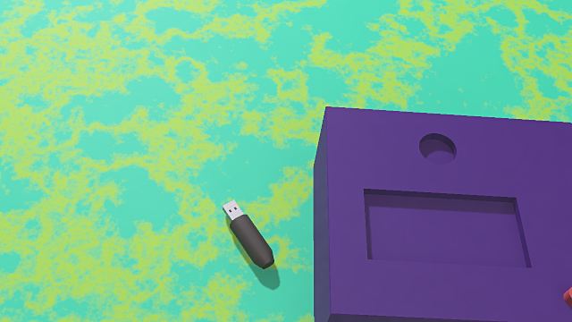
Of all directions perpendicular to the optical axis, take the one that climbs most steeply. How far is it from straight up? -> 55°
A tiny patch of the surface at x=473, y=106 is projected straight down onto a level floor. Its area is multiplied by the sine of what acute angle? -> 90°
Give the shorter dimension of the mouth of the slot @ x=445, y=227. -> 4 centimeters
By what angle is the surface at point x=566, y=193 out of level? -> 0°
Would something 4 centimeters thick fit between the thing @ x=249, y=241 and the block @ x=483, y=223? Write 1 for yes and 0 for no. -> 0
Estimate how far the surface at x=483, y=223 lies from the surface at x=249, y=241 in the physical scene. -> 13 centimeters
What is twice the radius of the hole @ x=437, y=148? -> 2 centimeters
